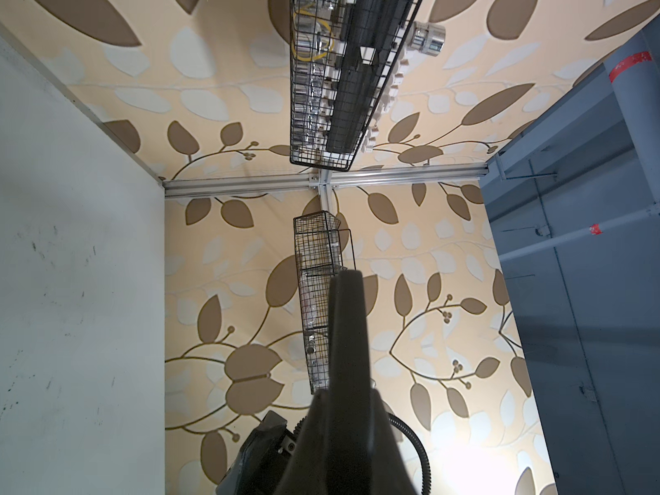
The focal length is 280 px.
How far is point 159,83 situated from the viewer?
46.5cm

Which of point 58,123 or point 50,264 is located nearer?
point 50,264

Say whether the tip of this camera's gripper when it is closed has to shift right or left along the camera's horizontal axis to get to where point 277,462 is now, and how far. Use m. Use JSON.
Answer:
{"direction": "left", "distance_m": 0.051}

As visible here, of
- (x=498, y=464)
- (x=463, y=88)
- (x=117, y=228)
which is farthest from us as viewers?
(x=498, y=464)

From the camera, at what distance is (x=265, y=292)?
0.75 m

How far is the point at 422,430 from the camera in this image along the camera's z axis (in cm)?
69.6

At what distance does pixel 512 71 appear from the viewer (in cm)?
51.3

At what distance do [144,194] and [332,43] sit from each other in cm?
54.6

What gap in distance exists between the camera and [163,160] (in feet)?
2.16

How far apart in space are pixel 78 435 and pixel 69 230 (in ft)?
0.83

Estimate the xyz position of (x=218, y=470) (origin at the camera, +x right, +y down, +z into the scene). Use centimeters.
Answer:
(-25.1, 47.7, 64.6)

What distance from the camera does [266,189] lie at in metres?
0.80

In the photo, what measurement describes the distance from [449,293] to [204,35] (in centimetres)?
77.0

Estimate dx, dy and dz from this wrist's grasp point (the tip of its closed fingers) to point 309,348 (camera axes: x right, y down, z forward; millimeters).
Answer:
(-47, 153, 504)

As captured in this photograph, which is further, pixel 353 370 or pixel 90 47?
pixel 90 47

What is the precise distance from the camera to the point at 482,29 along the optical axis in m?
0.43

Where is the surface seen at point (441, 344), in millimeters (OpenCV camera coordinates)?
(314, 254, 752)

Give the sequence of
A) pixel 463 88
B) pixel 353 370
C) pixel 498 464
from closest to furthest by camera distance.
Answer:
pixel 353 370
pixel 463 88
pixel 498 464

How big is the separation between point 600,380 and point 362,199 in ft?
9.98

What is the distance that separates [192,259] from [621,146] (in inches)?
123.87

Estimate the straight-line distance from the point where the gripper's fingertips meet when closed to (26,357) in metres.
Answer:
0.42

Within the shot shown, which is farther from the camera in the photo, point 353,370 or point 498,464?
point 498,464

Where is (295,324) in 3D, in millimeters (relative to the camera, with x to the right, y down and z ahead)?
(-88, 191, 734)

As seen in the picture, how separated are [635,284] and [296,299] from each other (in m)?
2.82

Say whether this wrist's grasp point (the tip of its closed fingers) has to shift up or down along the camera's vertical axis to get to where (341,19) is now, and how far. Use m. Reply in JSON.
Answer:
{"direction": "up", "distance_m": 0.224}

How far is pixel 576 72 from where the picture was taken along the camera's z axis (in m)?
0.53

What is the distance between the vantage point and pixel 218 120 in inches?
21.96
